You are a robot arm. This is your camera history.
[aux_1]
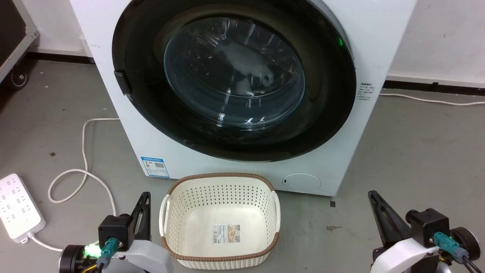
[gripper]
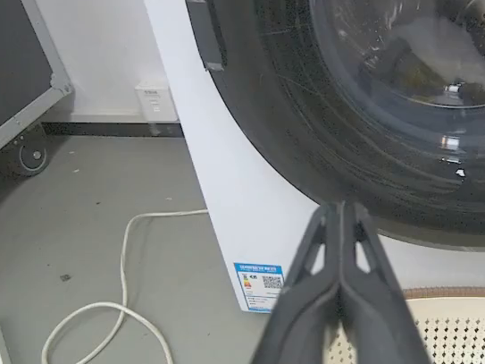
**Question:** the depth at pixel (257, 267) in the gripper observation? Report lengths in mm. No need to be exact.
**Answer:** 617mm.

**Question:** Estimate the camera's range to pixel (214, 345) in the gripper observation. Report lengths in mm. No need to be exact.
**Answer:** 697mm.

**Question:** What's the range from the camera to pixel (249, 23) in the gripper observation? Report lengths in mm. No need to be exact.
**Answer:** 381mm.

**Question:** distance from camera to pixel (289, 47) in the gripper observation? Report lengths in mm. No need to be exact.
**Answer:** 394mm.

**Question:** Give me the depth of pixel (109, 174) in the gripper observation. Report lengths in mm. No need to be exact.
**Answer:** 1177mm.

